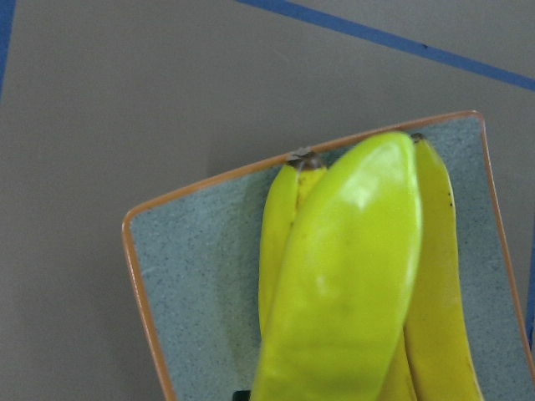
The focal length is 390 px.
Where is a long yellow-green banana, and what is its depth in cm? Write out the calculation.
Position in the image: (333, 327)
Edge pixels: (283, 255), (411, 288)
Apparent size = √((411 - 283)² + (288 - 255)²) = 132 px
Real size ≈ 4.4 cm
Distance = focal length × real size / apparent size = 390 × 4.4 / 132 = 13.0 cm
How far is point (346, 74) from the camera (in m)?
0.274
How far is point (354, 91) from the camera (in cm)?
27.7
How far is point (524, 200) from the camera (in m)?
0.332
